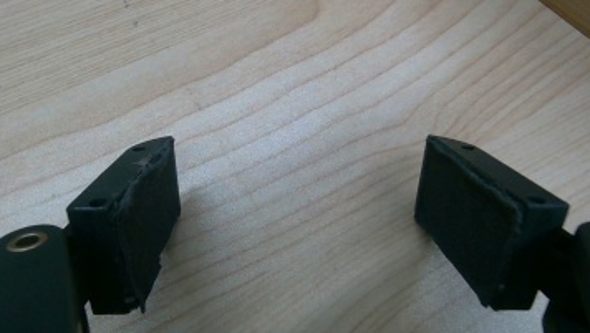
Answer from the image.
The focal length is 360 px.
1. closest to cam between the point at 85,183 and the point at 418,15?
The point at 85,183
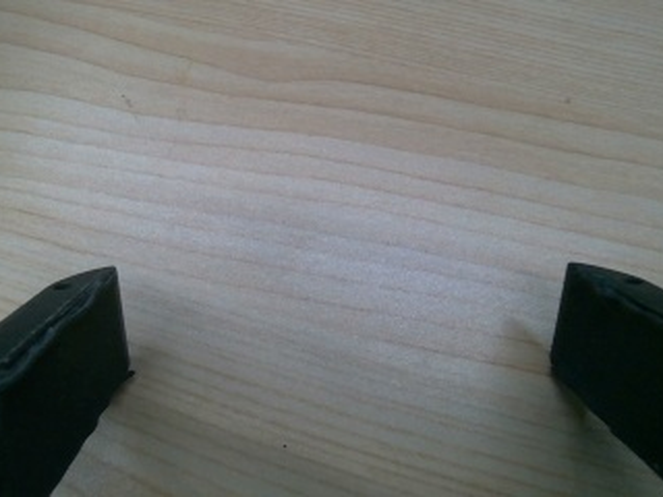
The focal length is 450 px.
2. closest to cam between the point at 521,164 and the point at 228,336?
The point at 228,336
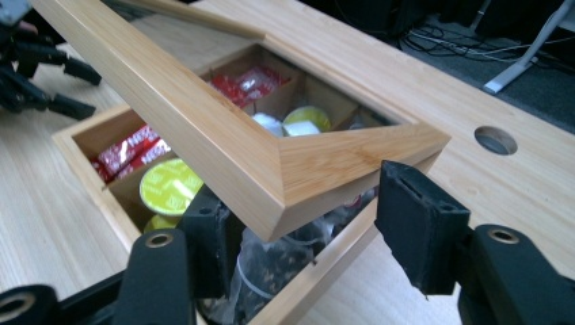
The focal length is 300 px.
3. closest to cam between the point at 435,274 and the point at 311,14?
The point at 435,274
